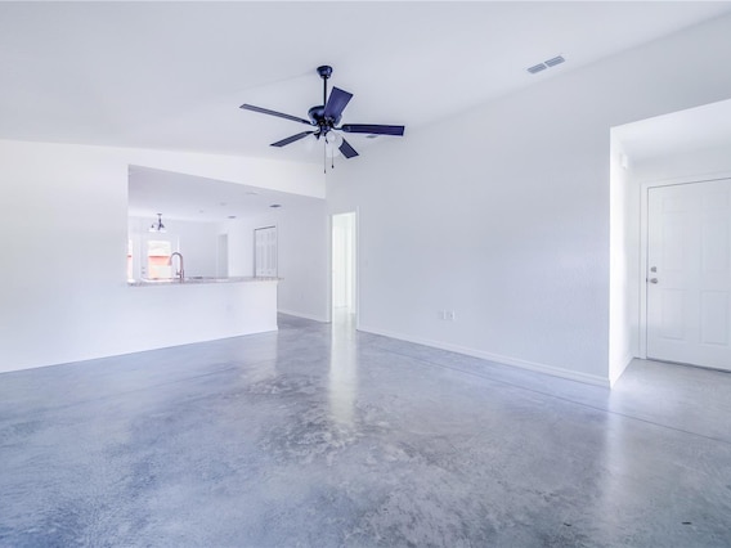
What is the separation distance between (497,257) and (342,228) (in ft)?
18.7

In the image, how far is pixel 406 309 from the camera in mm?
5285

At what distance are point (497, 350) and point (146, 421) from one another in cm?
355

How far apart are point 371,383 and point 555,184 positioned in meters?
2.78

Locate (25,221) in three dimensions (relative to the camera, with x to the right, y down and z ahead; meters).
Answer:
(-3.81, -0.58, 3.99)

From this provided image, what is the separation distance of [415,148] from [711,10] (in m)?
3.08

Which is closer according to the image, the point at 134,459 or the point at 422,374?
the point at 134,459

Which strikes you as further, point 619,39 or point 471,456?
point 619,39

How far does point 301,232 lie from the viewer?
7440 millimetres

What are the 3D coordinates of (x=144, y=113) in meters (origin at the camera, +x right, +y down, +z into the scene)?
(-2.18, -1.58, 3.51)

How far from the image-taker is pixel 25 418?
9.03 feet

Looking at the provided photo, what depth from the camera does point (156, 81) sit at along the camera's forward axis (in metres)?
2.92

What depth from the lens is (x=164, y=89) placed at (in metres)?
3.06

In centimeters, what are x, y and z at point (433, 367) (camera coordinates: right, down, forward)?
(77, 106, 401)

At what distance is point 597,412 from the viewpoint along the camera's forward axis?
284cm

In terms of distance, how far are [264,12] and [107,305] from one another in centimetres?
403

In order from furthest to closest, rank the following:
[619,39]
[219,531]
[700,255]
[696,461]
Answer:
[700,255] → [619,39] → [696,461] → [219,531]

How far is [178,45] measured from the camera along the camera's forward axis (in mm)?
2481

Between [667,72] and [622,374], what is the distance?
287 cm

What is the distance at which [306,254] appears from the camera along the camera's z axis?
24.0ft

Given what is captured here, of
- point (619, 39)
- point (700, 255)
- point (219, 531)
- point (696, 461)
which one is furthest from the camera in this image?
point (700, 255)

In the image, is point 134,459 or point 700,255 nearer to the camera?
point 134,459

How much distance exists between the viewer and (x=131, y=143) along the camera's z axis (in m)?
4.36
